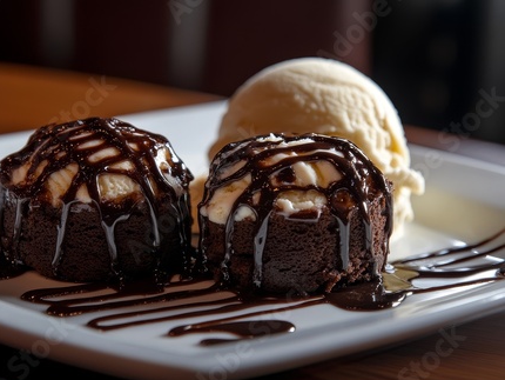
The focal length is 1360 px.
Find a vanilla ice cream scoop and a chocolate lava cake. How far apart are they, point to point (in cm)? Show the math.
Vanilla ice cream scoop: at (327, 114), depth ≈ 46.4 cm
Chocolate lava cake: at (94, 202), depth ≈ 40.3 cm
Offset across the image ≈ 8.0 cm
Depth offset = 46.4 - 40.3 = 6.1 cm
Distance = sqrt(offset across the image^2 + depth offset^2) = sqrt(8.0^2 + 6.1^2) = 10.1 cm
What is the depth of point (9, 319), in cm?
35.3
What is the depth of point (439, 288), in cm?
40.7
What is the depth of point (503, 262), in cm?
43.2
